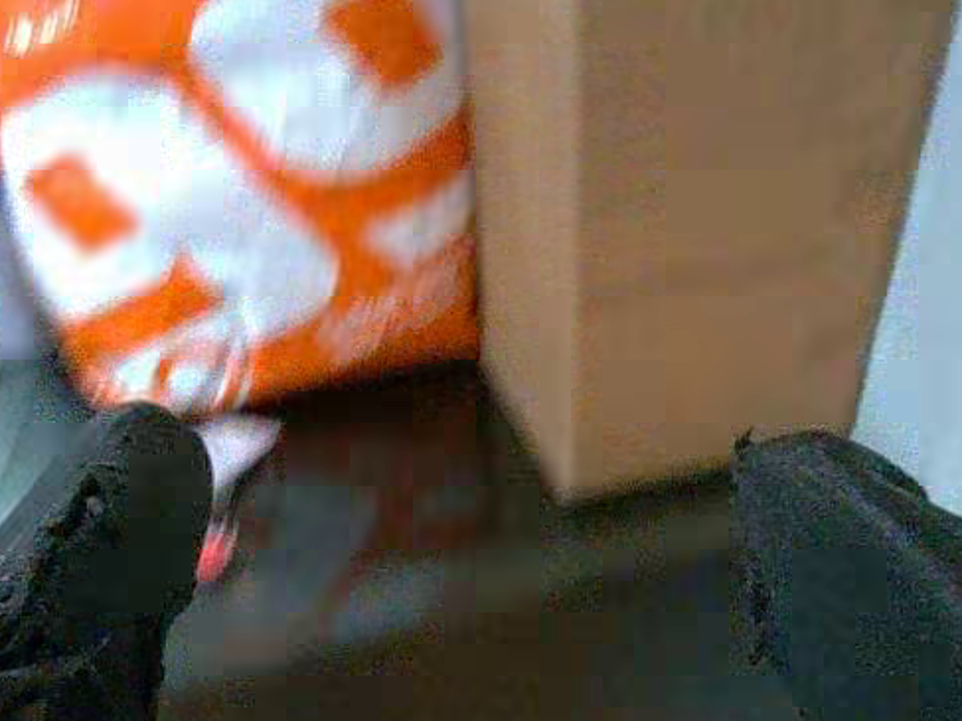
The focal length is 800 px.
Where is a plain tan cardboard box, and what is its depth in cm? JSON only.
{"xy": [710, 174], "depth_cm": 34.2}
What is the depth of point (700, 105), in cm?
32.5
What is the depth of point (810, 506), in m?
0.08
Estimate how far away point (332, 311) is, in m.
0.50
